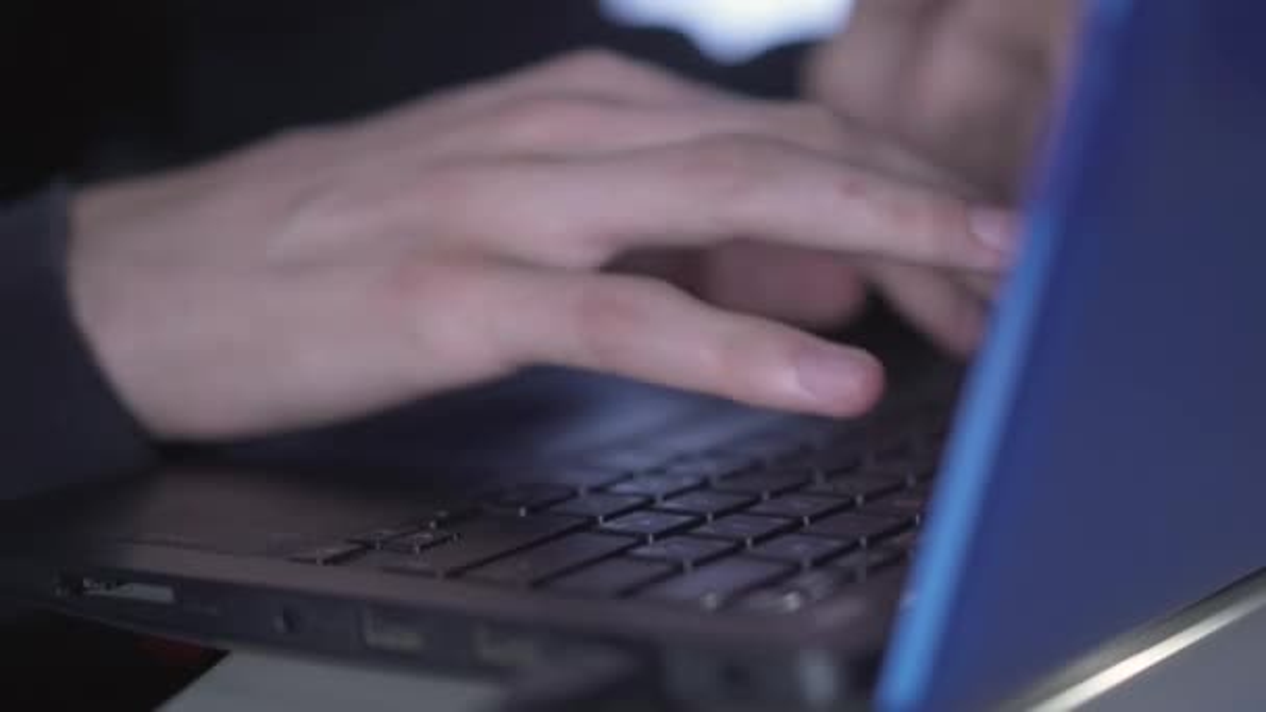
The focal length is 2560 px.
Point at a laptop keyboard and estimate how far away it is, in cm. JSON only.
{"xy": [684, 517], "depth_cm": 45.0}
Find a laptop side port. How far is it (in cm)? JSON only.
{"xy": [115, 590], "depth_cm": 45.3}
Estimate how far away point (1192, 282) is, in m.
0.35
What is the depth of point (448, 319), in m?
0.53
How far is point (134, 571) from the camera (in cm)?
45.0
